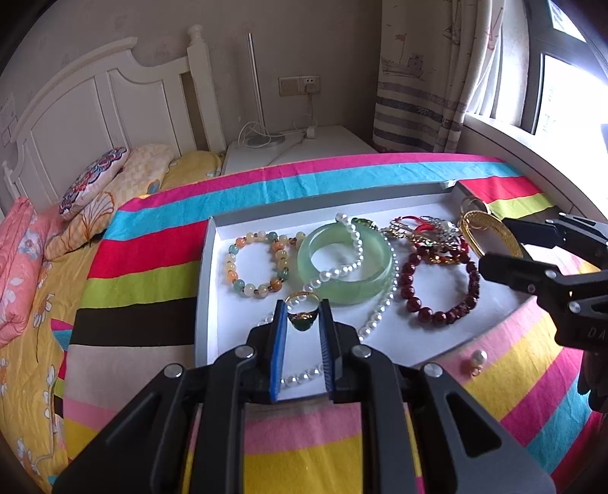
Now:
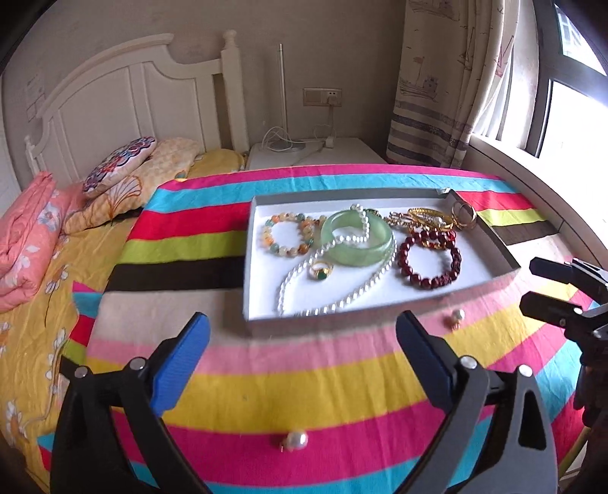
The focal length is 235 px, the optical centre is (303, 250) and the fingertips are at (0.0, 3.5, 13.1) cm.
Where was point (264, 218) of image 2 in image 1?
[227, 242]
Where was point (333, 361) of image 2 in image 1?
[321, 438]
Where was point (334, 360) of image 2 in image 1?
[322, 437]
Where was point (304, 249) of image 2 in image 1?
[276, 285]
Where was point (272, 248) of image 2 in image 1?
[236, 286]
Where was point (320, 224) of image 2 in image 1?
[297, 244]
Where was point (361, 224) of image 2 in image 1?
[350, 240]
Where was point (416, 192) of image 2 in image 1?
[416, 189]
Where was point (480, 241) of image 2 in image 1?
[496, 244]
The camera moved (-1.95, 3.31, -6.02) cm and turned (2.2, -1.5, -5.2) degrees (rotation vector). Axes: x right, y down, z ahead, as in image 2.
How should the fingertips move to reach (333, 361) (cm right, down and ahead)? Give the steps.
Same point in image 1: (321, 438)
Lens distortion: too large to triangulate
Depth by eye ≈ 16.2 cm
Right of the camera ≈ 2.3 cm
Down from the camera ≈ 8.4 cm
Offset = (right, down, depth) − fingertips = (2.3, 8.4, 16.2) − (0.0, 3.5, 13.1) = (2.3, 4.9, 3.1) cm
Between the fingers? no
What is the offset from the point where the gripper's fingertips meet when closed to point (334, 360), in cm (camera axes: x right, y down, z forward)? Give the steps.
Same point in image 1: (322, 437)
Lens distortion: too large to triangulate
Depth by eye ≈ 16.3 cm
Right of the camera ≈ 2.4 cm
Down from the camera ≈ 8.4 cm
Offset = (right, down, depth) − fingertips = (2.4, 8.4, 16.3) − (0.0, 3.5, 13.1) = (2.4, 4.9, 3.2) cm
Between the fingers? no
